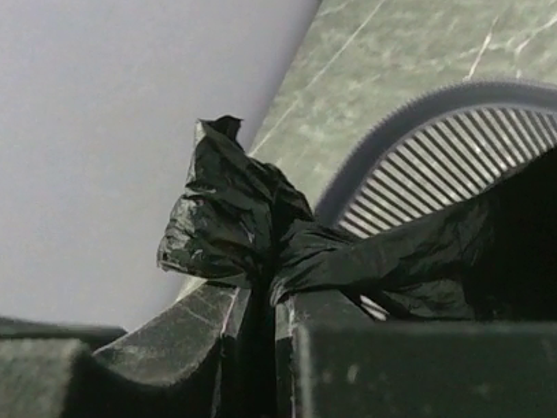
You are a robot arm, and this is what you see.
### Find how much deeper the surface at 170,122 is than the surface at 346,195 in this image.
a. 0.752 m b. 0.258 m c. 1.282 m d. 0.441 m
d.

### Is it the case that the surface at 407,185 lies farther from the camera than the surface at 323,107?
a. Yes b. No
b.

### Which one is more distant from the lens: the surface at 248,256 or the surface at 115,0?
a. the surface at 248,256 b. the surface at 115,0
b.

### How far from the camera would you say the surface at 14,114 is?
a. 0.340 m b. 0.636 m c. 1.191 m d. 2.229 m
b.

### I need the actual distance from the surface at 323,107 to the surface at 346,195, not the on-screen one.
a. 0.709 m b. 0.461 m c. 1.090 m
b.

